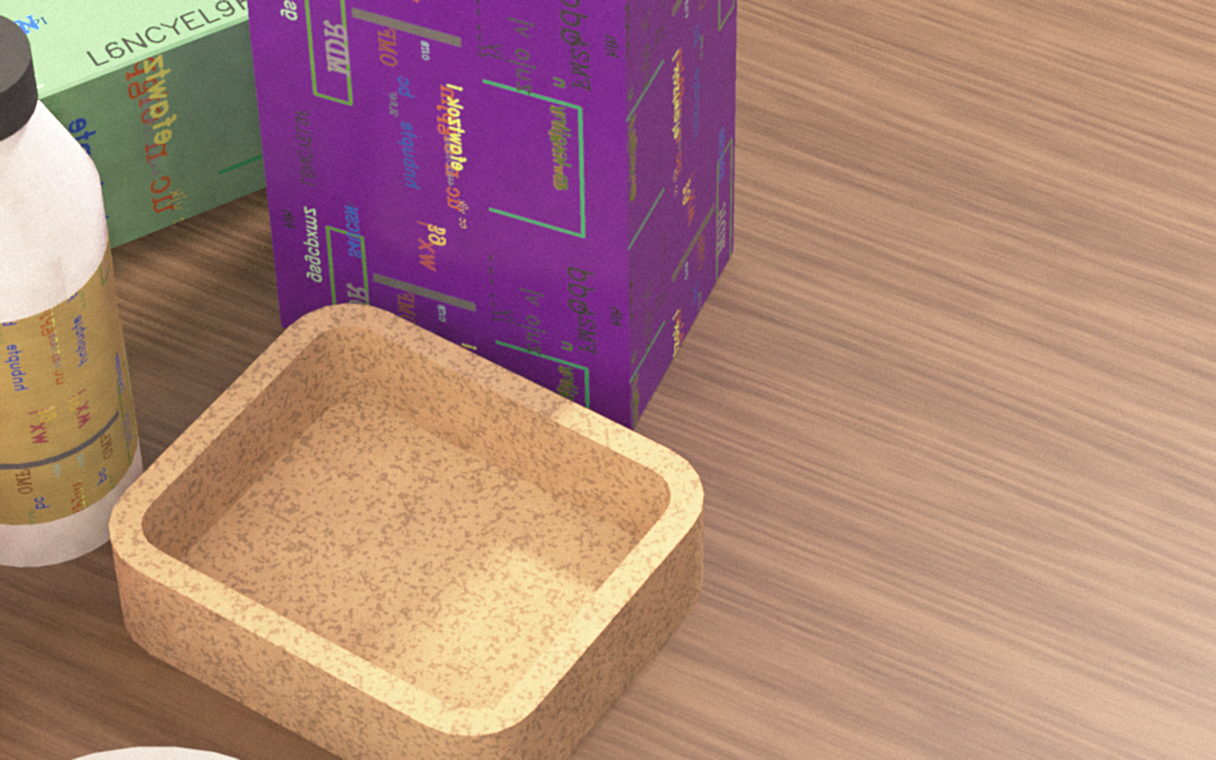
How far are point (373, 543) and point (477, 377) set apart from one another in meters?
0.05

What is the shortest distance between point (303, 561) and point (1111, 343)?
20.6cm

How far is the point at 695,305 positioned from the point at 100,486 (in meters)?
0.16

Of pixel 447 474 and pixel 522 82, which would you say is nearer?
pixel 522 82

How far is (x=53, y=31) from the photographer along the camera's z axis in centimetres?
96.4

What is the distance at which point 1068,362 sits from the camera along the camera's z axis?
3.166 feet

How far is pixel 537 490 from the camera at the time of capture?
36.81 inches

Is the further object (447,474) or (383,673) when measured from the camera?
(447,474)

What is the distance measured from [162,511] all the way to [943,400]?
0.19 metres

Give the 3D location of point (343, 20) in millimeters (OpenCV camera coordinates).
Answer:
(-59, -80, 888)

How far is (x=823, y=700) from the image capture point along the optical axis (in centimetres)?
89.5

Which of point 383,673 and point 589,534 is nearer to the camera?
point 383,673

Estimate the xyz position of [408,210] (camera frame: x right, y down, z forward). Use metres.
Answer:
(-0.046, -0.040, 0.925)

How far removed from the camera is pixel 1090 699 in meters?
0.89

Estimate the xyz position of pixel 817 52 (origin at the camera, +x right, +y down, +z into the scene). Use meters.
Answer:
(0.055, -0.086, 1.041)

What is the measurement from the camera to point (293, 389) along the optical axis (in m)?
0.94

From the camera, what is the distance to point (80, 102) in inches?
37.64

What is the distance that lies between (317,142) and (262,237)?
0.08m

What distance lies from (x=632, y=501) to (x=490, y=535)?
0.04 m

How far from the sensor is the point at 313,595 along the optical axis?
2.999 feet

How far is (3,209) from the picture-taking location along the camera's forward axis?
0.85 m
